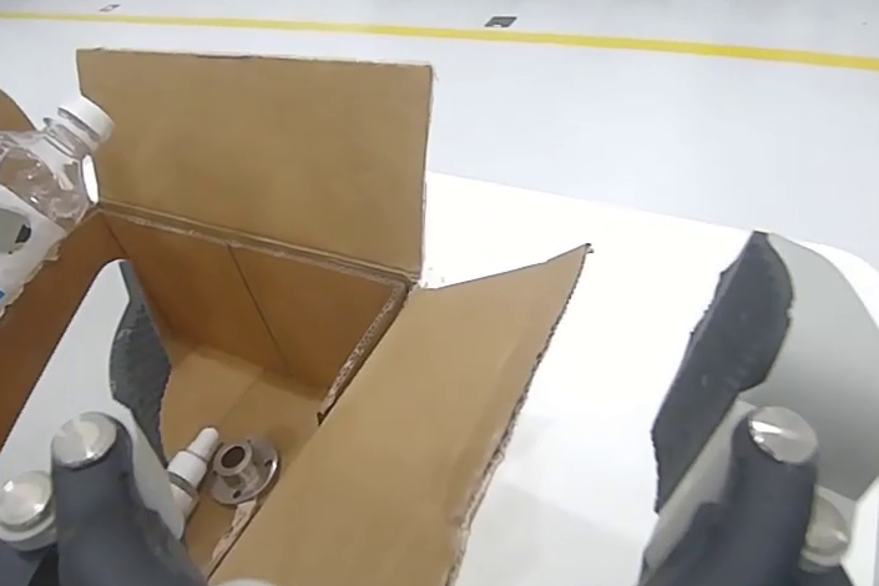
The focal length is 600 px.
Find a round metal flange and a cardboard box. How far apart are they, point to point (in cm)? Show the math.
Round metal flange: at (247, 468), depth ≈ 43.0 cm
Cardboard box: at (258, 188), depth ≈ 38.9 cm
Difference across the image ≈ 19.7 cm
Depth difference = 43.0 - 38.9 = 4.1 cm
Distance = √(difference across the image² + depth difference²) = √(19.7² + 4.1²) = 20.1 cm
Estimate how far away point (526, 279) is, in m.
0.269
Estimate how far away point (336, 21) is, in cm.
281.4
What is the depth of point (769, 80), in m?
1.829
